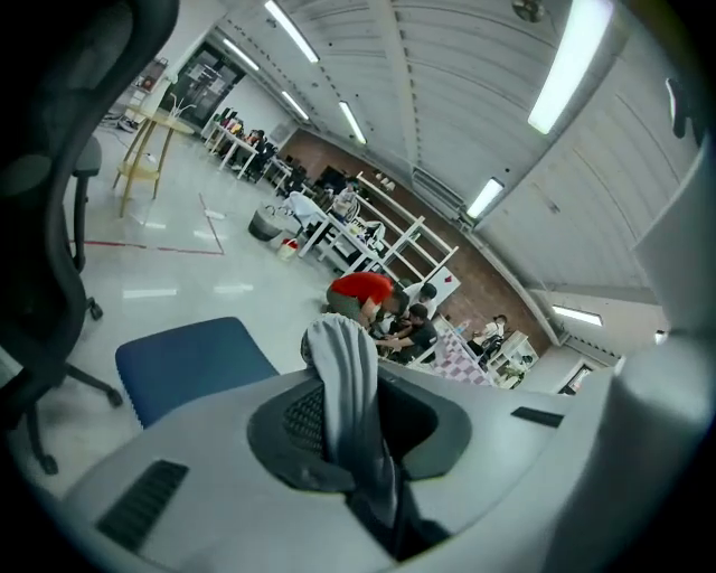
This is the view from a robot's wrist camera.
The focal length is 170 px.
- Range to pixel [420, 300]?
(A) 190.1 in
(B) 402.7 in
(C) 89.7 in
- C
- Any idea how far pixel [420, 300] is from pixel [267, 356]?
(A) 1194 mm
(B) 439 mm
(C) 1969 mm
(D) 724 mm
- C
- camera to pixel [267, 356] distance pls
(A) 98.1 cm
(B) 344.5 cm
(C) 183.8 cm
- A
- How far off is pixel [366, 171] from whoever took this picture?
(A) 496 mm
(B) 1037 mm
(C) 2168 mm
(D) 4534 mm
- D
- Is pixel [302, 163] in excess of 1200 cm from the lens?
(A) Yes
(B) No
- B
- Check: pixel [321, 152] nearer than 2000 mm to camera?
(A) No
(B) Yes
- A
